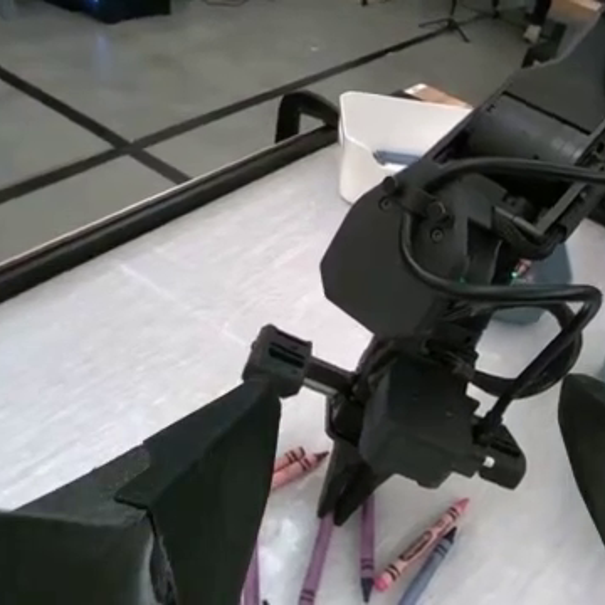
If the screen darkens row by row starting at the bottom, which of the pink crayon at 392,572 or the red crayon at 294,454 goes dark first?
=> the pink crayon
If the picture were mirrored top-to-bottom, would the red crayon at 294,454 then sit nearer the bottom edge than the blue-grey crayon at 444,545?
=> yes
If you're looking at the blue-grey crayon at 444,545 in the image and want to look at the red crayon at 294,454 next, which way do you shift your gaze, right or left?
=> left
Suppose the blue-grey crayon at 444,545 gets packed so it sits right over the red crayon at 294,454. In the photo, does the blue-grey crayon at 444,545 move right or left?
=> left
